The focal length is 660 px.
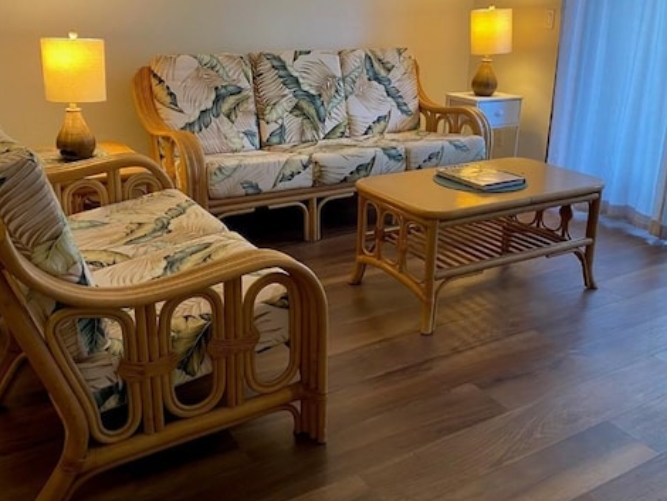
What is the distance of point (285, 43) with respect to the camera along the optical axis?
157 inches

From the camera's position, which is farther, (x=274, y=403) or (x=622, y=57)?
(x=622, y=57)

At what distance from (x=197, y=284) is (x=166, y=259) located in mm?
475

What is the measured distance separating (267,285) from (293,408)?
0.37 meters

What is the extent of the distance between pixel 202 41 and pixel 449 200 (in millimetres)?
1985

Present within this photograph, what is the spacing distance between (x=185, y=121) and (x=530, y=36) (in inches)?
90.6

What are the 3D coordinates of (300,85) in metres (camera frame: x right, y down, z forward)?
(-0.19, -0.94, 3.75)

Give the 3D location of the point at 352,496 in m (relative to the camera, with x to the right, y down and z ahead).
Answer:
(0.05, 0.61, 1.67)

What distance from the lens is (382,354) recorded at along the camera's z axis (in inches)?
92.0

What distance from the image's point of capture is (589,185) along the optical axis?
2740mm

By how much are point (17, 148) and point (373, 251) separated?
1775 mm

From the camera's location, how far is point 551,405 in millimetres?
2056

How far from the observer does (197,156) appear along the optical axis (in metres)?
3.06

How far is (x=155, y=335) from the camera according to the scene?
154cm

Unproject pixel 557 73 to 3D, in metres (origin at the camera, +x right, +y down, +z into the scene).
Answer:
(1.37, -1.09, 3.99)

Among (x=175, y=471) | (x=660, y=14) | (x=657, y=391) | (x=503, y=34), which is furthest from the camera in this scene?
(x=503, y=34)

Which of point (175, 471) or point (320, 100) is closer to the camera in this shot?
point (175, 471)

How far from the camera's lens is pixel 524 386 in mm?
2155

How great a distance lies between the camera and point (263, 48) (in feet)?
12.9

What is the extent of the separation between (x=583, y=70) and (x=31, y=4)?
3.01m

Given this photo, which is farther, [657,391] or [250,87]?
[250,87]

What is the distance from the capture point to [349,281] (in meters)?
2.93

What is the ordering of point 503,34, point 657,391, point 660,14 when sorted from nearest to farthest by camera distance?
point 657,391 < point 660,14 < point 503,34
